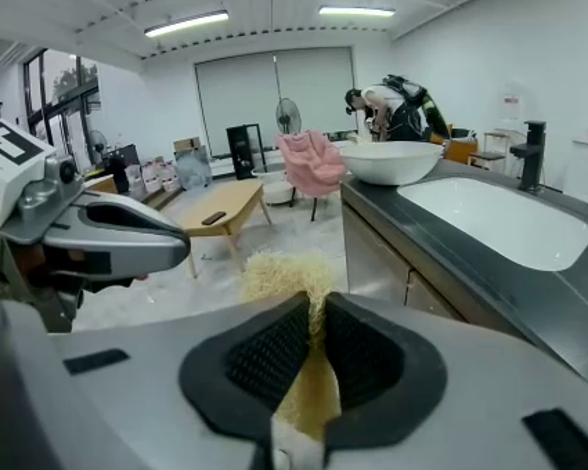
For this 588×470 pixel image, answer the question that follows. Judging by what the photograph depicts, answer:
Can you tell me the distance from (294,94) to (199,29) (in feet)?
7.451

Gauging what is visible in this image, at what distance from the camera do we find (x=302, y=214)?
2261mm

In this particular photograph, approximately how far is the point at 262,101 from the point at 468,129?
401.6 centimetres

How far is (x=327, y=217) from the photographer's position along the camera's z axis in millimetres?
2111

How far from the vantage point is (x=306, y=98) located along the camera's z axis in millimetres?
3923

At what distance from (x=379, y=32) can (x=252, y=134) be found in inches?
148.97

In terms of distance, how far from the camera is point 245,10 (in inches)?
82.61

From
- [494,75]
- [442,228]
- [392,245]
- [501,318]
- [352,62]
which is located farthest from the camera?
[352,62]

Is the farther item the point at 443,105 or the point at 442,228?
the point at 443,105

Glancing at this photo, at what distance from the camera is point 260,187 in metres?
1.956

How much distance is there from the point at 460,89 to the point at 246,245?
3904 millimetres

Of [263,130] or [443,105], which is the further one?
[263,130]

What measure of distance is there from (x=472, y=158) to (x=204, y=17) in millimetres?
4015

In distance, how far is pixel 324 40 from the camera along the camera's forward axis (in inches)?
125.26

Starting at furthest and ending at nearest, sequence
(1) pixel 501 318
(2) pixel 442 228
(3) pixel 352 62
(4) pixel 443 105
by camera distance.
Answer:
(3) pixel 352 62
(4) pixel 443 105
(2) pixel 442 228
(1) pixel 501 318

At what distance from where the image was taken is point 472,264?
0.230 m

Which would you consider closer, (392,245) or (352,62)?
(392,245)

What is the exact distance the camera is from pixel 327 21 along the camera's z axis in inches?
105.56

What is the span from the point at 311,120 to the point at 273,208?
2.816m

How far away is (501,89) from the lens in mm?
1544

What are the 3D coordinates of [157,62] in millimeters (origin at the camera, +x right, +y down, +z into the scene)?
(-3002, -3345, 3073)

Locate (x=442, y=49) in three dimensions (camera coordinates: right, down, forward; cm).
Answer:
(250.1, -310.7, 213.7)

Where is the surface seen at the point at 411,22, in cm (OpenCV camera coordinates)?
(216.3, -396.2, 230.2)
